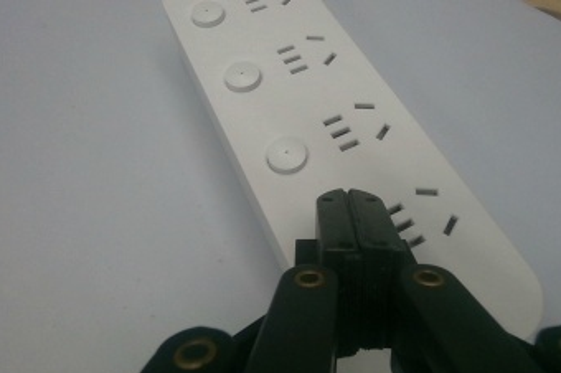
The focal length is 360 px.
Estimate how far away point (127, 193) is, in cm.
15.6
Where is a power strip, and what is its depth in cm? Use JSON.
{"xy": [322, 134], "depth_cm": 13.1}
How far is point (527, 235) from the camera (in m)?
0.15
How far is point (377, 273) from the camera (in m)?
0.07
